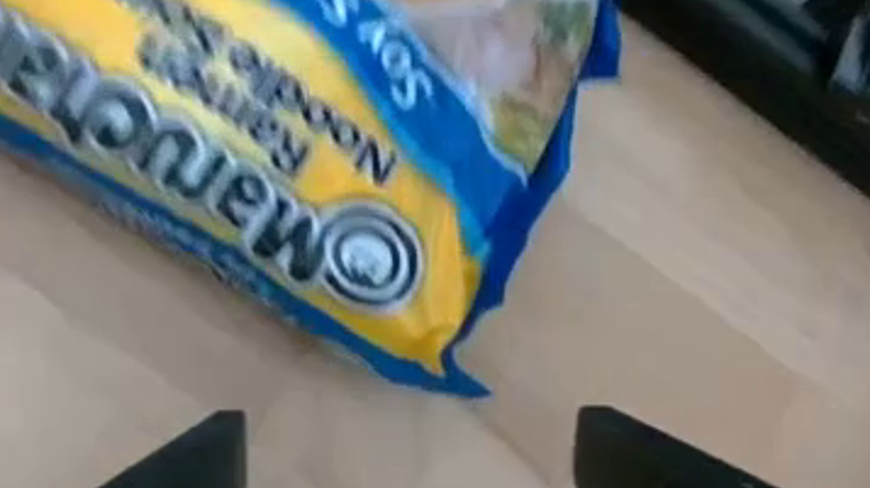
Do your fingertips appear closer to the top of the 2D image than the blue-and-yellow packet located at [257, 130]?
No.

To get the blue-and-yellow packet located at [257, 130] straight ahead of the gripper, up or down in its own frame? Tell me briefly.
Move up.

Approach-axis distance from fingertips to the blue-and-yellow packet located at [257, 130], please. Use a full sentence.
Along the tool axis, the blue-and-yellow packet located at [257, 130] sits beyond the tool tip by 0.052 m.

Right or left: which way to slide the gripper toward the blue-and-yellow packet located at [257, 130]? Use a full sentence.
With respect to the fingers, the blue-and-yellow packet located at [257, 130] is located on the left.

